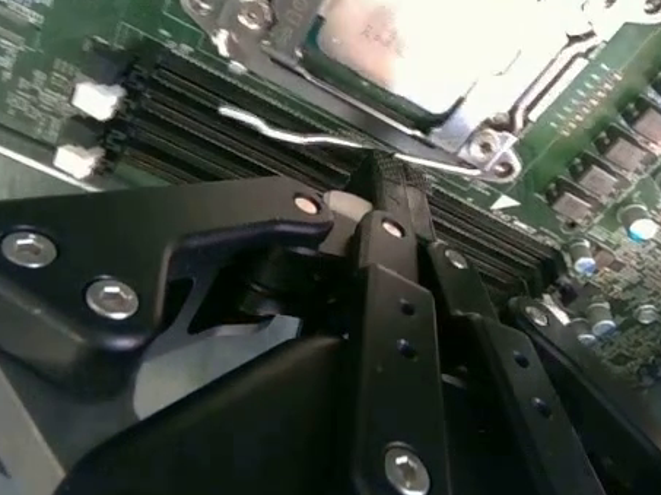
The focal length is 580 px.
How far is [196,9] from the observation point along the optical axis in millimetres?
140

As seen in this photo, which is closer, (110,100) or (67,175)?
(110,100)

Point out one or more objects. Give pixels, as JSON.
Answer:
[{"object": "thin wire locking lever", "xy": [299, 137]}]

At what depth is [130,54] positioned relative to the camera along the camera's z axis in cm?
13.9

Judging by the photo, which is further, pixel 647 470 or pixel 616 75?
pixel 616 75

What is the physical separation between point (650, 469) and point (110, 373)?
0.080 meters

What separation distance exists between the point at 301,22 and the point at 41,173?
88mm

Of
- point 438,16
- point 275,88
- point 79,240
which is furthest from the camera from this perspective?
point 275,88

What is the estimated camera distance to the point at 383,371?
76 millimetres

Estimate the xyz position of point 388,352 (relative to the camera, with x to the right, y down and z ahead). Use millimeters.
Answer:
(8, 14, 80)

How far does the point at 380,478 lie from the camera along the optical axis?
6.1 centimetres

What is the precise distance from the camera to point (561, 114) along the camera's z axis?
0.504ft

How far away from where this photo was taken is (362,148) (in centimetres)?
16.3

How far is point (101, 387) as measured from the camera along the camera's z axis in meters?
0.070

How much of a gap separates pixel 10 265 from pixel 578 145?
144mm

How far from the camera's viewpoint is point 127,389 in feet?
0.238

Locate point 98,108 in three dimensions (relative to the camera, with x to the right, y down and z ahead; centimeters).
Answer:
(-5.6, -3.4, 14.0)
